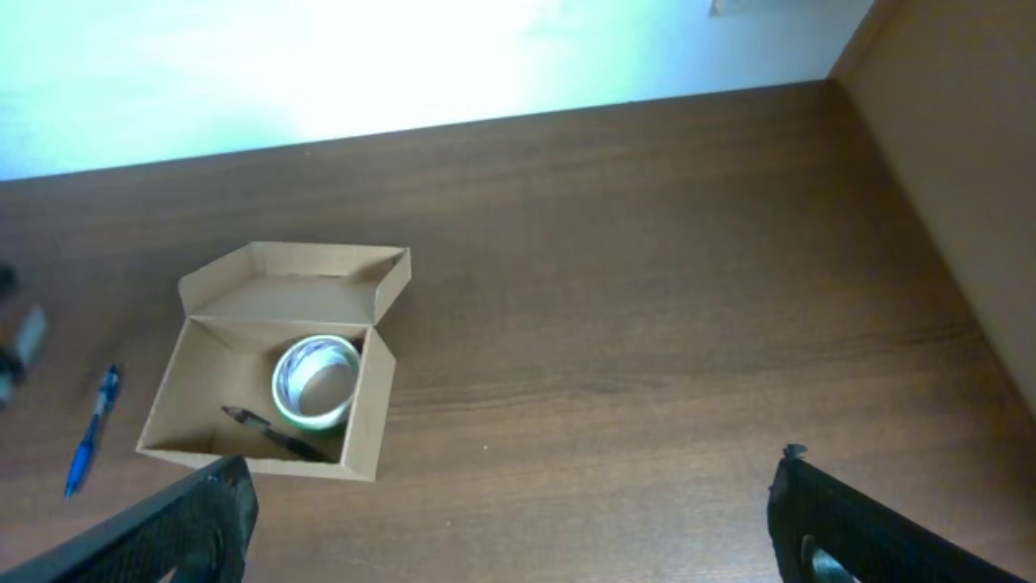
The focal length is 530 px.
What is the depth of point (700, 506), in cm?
51.7
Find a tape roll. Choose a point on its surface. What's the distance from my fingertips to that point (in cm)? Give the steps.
Where the fingertips would meet: at (512, 483), depth ≈ 9.5 cm
Tape roll: at (326, 350), depth ≈ 55.3 cm
Forward = object depth - fingertip depth = 55.3 - 9.5 = 45.8 cm
Right of the fingertips ≈ -19.7 cm
Down from the fingertips ≈ 2.9 cm
Distance = sqrt(forward^2 + right^2 + down^2) = sqrt(45.8^2 + (-19.7)^2 + 2.9^2) = 49.9 cm
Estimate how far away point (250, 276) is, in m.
0.64
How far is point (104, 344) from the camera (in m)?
0.62
